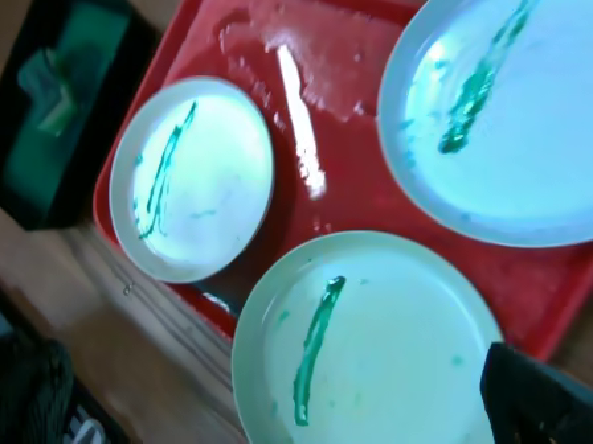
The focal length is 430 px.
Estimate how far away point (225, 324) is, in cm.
35.5
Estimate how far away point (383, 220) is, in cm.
31.3
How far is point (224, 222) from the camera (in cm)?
37.5
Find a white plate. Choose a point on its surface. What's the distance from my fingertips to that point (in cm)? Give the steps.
Where the fingertips would meet: pixel (275, 362), depth ≈ 9.5 cm
White plate: pixel (410, 332), depth ≈ 29.3 cm
Ahead = object depth − fingertip depth = 29.3 − 9.5 = 19.8 cm
Right of the fingertips ≈ 9.2 cm
Down from the fingertips ≈ 5.3 cm
Straight-line distance = √(ahead² + right² + down²) = √(19.8² + 9.2² + 5.3²) = 22.5 cm
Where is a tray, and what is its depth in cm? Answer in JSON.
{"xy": [252, 12], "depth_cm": 39.6}
